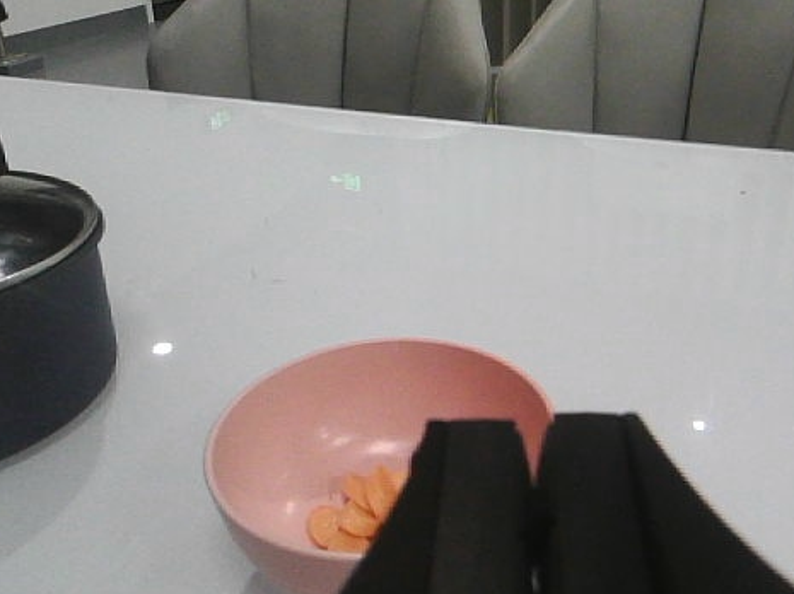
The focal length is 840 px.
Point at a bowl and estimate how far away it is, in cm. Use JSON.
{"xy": [345, 408], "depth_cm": 40.2}
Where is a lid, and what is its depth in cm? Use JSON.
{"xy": [31, 219], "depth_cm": 49.2}
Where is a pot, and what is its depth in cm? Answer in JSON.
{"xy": [43, 321], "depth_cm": 38.5}
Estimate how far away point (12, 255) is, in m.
0.482
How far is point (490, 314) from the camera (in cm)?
53.3
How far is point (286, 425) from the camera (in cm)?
38.5
